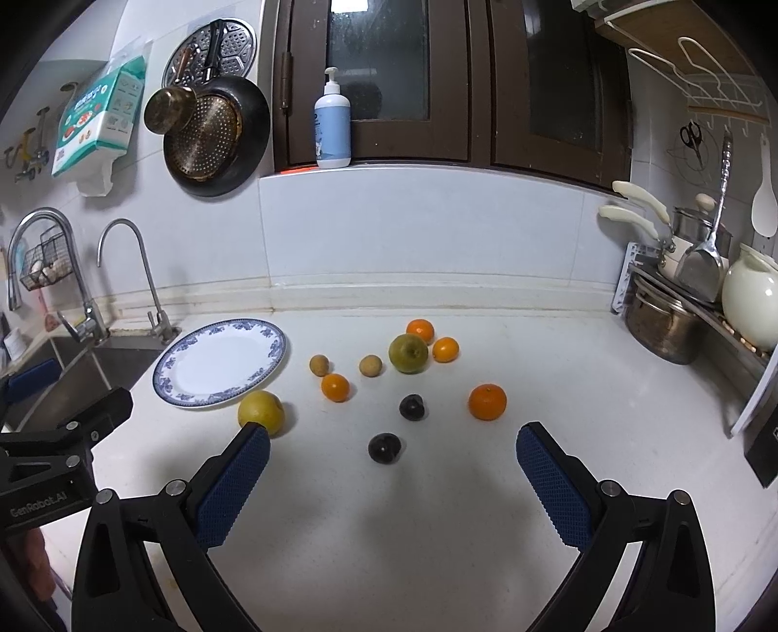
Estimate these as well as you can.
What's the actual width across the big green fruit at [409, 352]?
I'd estimate 4.9 cm.
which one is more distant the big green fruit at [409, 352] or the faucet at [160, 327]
The faucet is further away.
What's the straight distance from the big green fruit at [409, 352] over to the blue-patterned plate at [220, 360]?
Around 27.7 cm.
